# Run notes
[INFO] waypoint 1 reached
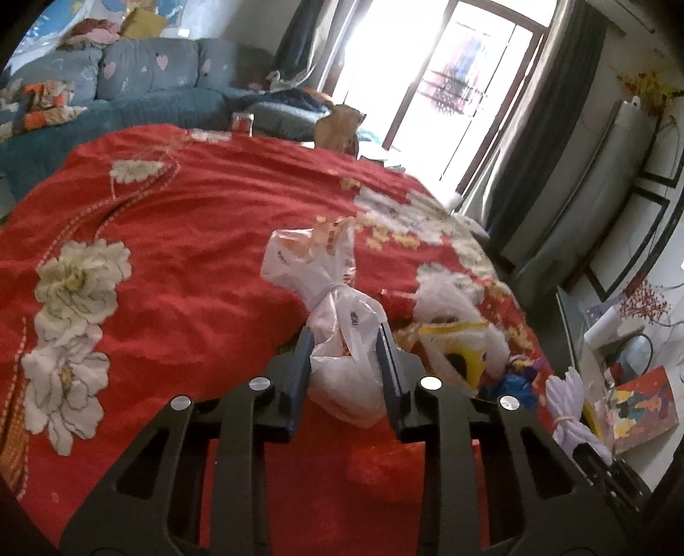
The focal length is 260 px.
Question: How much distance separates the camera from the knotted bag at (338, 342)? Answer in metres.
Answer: 0.11

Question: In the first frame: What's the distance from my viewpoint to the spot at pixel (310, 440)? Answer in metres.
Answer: 0.14

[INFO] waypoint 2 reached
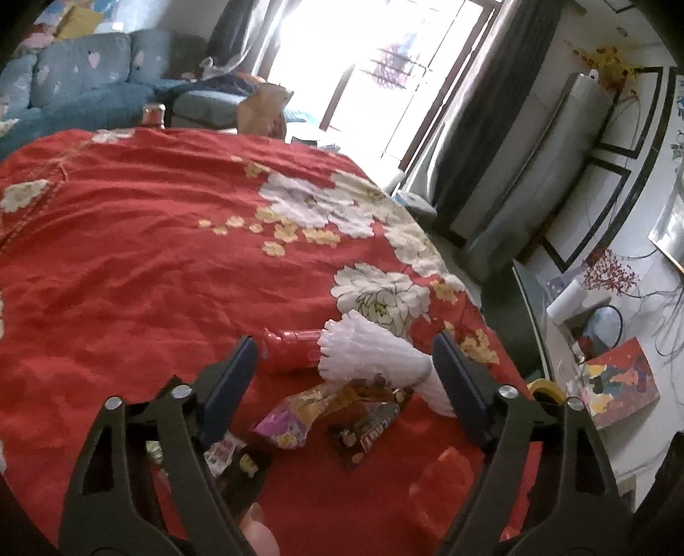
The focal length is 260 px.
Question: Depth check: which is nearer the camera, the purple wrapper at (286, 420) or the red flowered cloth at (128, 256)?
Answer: purple wrapper

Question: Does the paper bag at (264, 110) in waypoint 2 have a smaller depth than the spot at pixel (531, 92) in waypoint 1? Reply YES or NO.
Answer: YES

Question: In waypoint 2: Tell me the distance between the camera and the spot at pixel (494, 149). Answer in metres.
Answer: 1.50

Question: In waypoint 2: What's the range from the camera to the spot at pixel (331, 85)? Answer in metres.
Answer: 1.88

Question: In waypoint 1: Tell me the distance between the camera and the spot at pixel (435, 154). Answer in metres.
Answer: 2.08

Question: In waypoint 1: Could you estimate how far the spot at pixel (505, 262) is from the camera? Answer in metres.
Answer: 1.86

